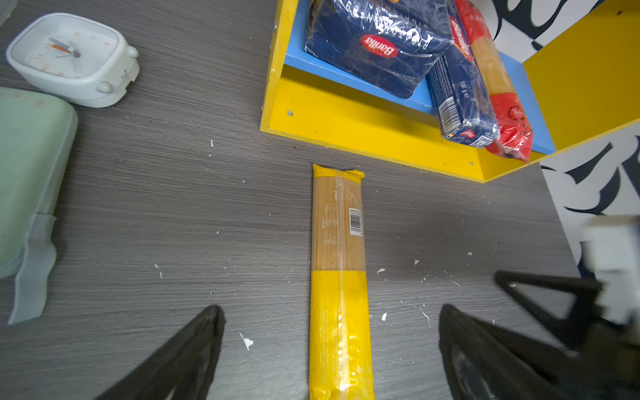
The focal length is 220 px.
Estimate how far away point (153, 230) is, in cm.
26.1
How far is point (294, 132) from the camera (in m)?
0.362
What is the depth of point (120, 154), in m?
0.272
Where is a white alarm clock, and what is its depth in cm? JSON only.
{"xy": [73, 59], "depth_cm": 24.9}
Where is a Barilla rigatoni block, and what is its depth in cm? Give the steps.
Location: (373, 45)
Opposite edges: (305, 49), (446, 49)
Size in the image = 446 − 305 = 141 px
Physical size ≈ 14.2 cm
Distance = focal length × physical size / size in the image = 220 × 14.2 / 141 = 22.2 cm
